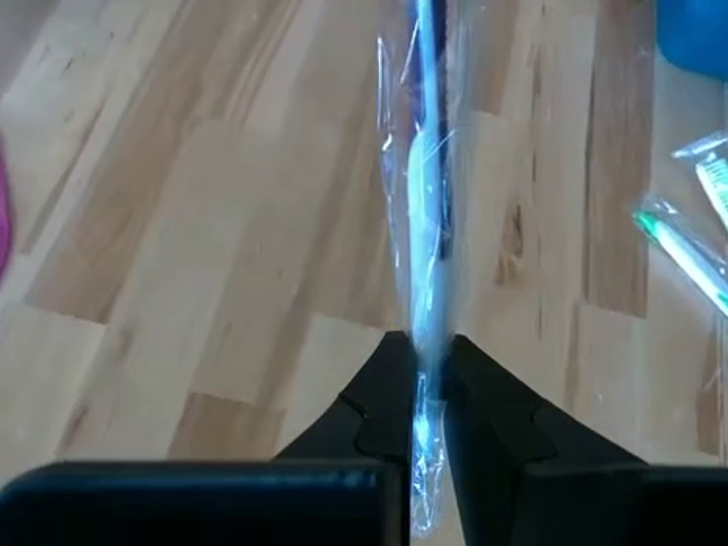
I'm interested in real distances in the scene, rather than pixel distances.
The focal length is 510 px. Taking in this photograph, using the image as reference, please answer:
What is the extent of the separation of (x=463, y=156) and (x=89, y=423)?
0.753ft

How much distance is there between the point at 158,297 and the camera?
9.40 inches

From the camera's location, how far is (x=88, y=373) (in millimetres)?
224

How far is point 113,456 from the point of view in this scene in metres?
0.21

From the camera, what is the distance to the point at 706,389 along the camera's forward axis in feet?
0.86

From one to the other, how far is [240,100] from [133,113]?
2.19 inches

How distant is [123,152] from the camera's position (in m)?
0.26

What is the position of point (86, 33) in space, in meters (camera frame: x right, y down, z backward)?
(-0.151, -0.131, -0.279)

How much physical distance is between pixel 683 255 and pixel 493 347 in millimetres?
130

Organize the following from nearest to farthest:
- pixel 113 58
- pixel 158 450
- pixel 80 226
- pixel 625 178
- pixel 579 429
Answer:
pixel 579 429 → pixel 158 450 → pixel 80 226 → pixel 113 58 → pixel 625 178

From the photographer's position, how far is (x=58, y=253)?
0.24 metres

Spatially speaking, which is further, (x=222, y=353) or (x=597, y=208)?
(x=597, y=208)

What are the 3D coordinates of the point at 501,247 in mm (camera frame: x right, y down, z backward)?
(75, -14, -273)

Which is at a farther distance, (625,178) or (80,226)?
(625,178)

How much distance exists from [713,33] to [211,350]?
1.147ft

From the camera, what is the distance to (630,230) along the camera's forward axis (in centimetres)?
28.8

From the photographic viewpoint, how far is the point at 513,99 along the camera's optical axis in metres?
0.31
